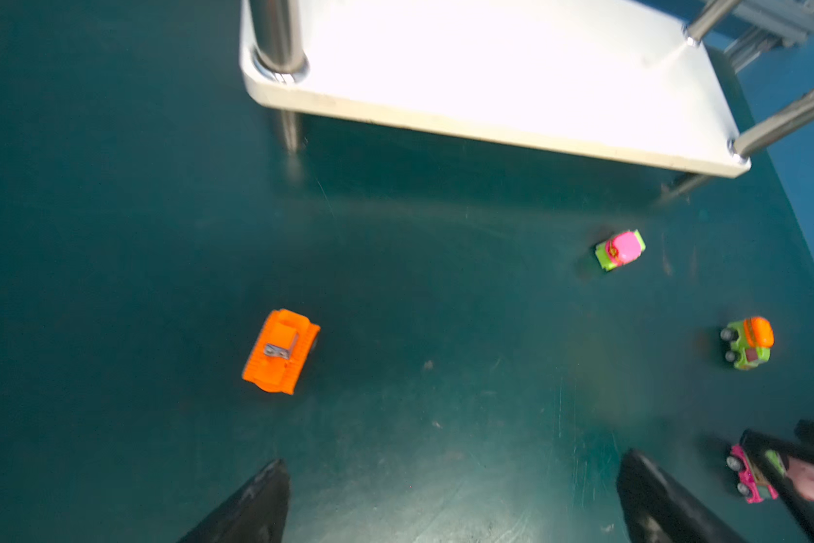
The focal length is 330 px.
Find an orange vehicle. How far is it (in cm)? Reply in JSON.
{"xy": [285, 341], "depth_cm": 18.3}
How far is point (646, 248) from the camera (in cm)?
36.5
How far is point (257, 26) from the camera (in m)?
0.169
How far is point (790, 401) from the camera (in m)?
0.384
